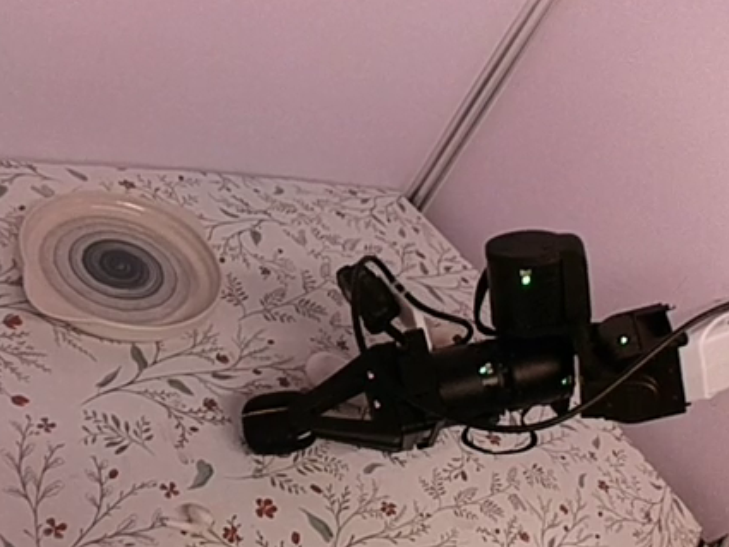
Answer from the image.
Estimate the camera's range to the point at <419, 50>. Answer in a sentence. It's 785mm away.
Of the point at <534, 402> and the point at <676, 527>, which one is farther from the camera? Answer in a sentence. That would be the point at <676, 527>.
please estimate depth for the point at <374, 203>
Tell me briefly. 889mm.
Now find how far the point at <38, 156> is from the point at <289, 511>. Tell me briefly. Around 447mm.
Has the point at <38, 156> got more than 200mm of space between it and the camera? Yes.
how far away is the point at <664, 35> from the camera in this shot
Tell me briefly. Roughly 713mm.
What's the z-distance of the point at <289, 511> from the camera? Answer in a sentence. The point at <289, 511> sits about 384mm away.
